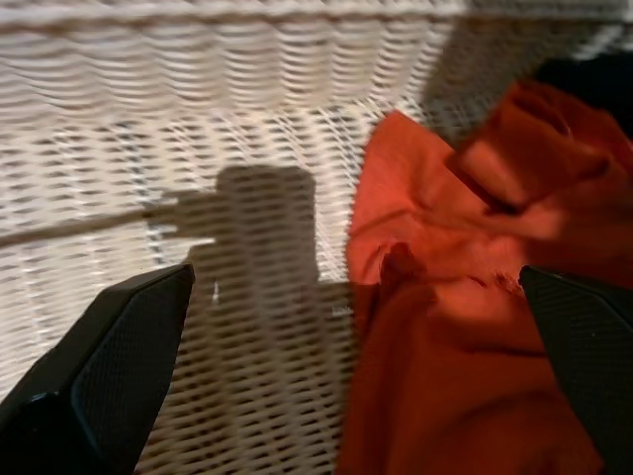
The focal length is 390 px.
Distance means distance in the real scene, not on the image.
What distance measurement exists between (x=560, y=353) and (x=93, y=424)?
101 millimetres

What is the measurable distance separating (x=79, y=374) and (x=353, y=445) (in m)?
0.143

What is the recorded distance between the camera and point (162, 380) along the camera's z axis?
0.089 meters

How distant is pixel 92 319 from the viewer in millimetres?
74

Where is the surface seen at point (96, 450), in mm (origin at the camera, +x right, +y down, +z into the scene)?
(-36, 35, 63)

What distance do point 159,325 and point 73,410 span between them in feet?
0.095

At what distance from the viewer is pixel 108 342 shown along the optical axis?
0.068m

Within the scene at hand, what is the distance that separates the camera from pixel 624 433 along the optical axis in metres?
0.075

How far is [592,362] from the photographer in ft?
0.274

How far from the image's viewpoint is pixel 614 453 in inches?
3.01

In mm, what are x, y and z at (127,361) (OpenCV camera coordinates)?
(-36, 23, 74)

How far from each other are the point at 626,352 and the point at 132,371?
0.097m

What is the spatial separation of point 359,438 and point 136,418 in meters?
0.123

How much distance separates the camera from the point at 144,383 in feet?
0.264

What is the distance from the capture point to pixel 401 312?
0.596 feet

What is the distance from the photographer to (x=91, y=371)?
0.207ft

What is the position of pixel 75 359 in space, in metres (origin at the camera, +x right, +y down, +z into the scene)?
(-0.039, 0.019, 0.063)
